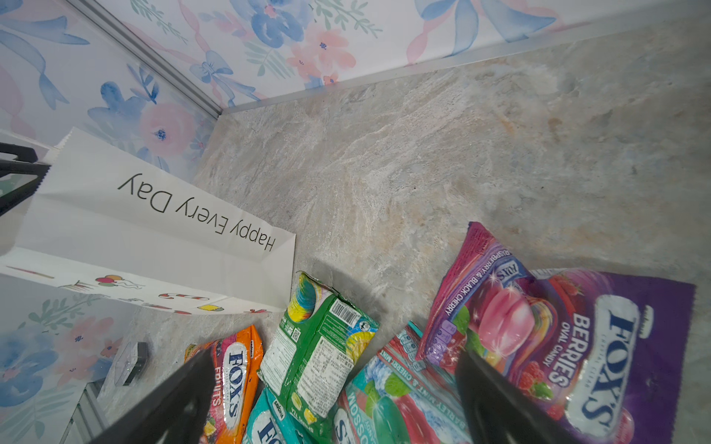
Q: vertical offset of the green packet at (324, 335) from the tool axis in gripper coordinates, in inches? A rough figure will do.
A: down by 6 inches
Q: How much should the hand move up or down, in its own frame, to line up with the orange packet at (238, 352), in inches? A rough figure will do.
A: down by 9 inches
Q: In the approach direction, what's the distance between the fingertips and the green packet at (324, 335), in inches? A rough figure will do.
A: approximately 5 inches
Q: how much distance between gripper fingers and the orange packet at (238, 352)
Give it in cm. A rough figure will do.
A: approximately 33 centimetres
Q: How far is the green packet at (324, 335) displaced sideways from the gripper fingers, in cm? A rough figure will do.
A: left by 1 centimetre
